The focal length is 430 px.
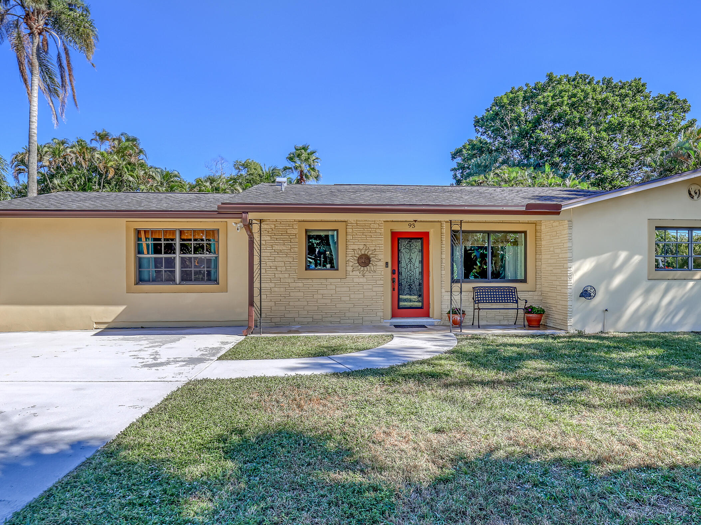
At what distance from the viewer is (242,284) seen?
1061cm

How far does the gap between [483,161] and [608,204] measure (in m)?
20.9

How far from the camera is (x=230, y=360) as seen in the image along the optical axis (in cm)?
691

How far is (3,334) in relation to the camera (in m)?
9.77

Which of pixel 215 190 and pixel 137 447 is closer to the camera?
pixel 137 447

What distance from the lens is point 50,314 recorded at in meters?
10.3

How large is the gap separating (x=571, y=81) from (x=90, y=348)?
31.2 metres

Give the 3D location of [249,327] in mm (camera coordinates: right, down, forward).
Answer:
(-2124, 1381, 9298)

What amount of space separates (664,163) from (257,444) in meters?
26.0

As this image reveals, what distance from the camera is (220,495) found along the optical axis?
2805 millimetres

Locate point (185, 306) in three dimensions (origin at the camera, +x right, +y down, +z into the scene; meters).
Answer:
(-3.90, 1.04, 10.47)

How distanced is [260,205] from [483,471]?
6640mm

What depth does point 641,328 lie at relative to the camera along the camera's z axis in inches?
361

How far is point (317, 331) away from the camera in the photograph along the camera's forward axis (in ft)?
31.3

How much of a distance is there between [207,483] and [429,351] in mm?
4946

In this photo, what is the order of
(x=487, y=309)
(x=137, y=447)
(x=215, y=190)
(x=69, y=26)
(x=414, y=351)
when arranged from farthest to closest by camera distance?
(x=215, y=190)
(x=69, y=26)
(x=487, y=309)
(x=414, y=351)
(x=137, y=447)

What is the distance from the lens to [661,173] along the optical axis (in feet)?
78.0

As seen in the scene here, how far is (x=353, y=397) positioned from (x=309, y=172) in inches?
1072

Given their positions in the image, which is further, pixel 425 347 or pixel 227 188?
pixel 227 188

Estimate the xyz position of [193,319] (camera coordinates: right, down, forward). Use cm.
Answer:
(-372, 137, 1050)

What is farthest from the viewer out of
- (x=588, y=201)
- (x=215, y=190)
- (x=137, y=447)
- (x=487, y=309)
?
(x=215, y=190)

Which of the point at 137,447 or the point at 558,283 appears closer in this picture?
the point at 137,447

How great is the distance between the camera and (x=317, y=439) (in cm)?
369
